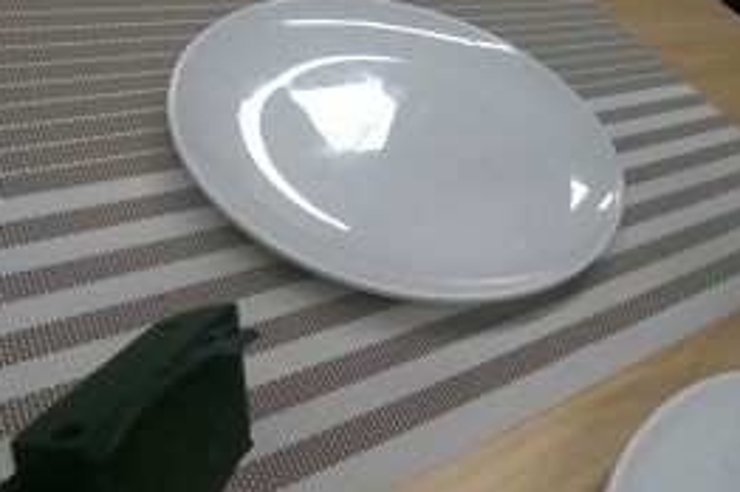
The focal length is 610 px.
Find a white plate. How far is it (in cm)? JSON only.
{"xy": [399, 137], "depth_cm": 28.4}
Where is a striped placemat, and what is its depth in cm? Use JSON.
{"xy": [18, 168], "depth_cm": 21.9}
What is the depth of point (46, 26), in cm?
27.1
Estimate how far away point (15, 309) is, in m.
0.186
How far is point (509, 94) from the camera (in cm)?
32.4
